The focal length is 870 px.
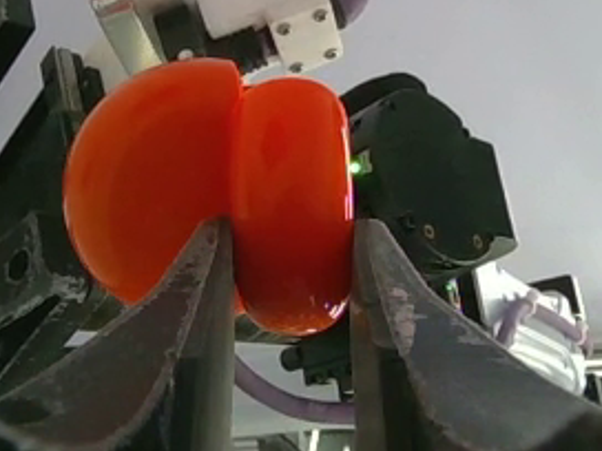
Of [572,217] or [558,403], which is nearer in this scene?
[558,403]

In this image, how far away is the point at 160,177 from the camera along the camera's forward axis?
14.4cm

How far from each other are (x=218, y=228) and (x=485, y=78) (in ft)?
2.543

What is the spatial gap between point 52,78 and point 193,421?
20.2 cm

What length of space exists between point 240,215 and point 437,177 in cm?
12.9

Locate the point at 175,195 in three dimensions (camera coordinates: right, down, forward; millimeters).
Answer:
(-21, -5, 145)

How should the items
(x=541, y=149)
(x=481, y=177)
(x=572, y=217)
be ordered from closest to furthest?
1. (x=481, y=177)
2. (x=541, y=149)
3. (x=572, y=217)

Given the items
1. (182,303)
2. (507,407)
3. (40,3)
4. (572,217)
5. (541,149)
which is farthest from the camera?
(572,217)

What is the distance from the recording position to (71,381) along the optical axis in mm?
83

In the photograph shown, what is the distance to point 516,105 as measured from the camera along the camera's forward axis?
89.6cm

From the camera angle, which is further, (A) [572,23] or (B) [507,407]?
(A) [572,23]

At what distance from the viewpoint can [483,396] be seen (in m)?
0.078

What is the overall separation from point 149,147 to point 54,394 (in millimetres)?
69

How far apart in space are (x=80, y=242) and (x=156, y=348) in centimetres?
6.5

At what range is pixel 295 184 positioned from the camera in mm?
134

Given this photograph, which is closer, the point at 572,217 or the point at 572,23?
the point at 572,23

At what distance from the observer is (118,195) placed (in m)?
0.145

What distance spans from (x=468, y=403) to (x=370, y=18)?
0.765 meters

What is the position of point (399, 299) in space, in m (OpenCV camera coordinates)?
(0.012, 0.009, 0.106)

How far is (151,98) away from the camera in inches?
5.66

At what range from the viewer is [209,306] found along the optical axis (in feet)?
0.350

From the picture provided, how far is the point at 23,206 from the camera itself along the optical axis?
0.240 m

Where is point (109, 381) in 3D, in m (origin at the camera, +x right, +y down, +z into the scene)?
(-0.018, 0.014, 0.083)
